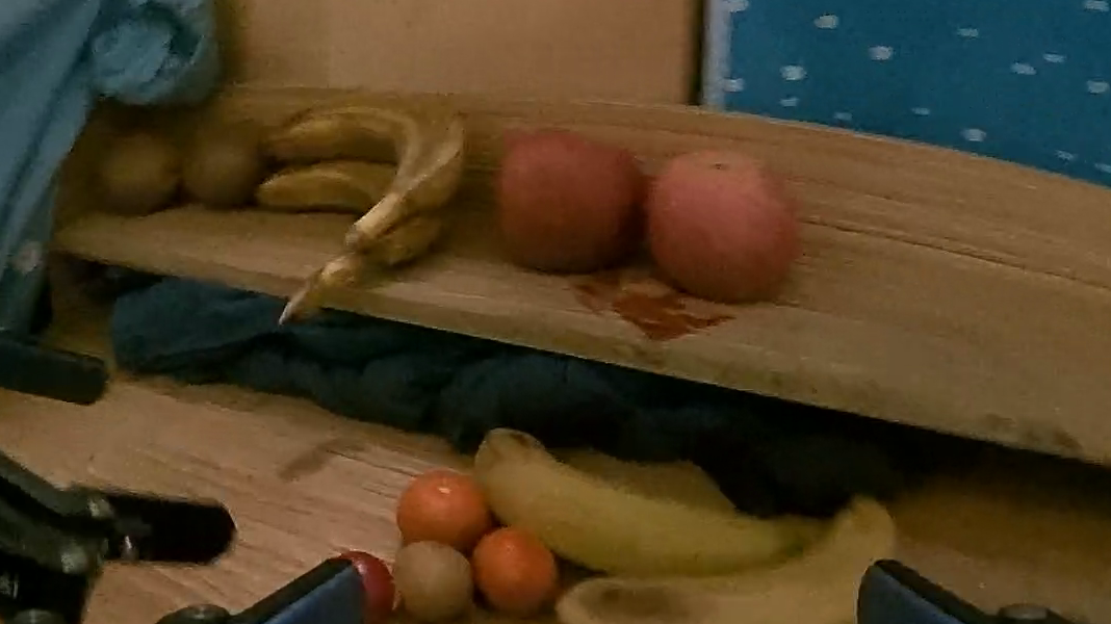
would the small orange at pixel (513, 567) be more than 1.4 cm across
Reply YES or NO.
YES
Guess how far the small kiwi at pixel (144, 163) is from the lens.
It's about 39.5 cm away.
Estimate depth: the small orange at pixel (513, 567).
Roughly 24.4 cm from the viewpoint.
